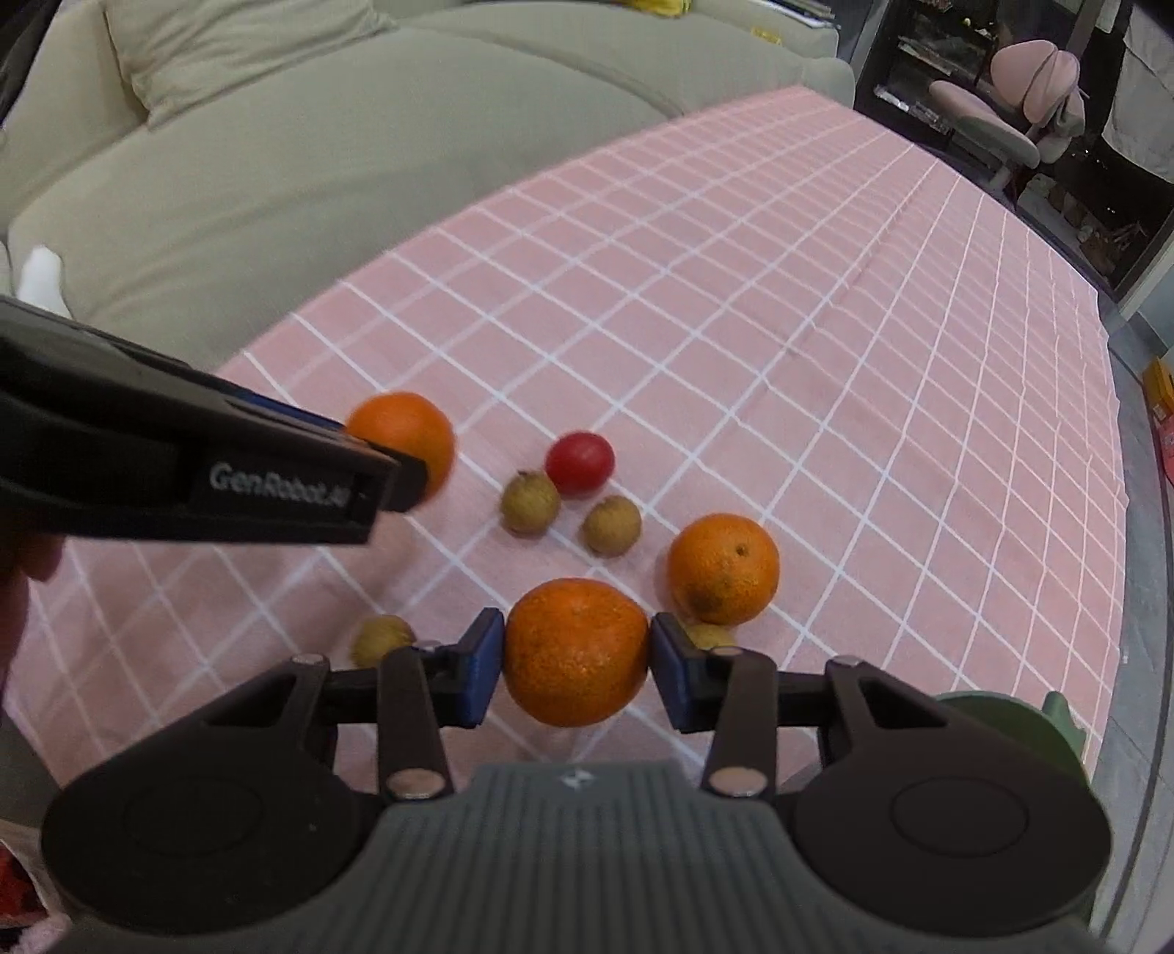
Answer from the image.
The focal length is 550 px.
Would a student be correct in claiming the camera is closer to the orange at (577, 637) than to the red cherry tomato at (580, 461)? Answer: yes
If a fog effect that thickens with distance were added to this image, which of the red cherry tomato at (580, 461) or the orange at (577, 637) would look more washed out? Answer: the red cherry tomato
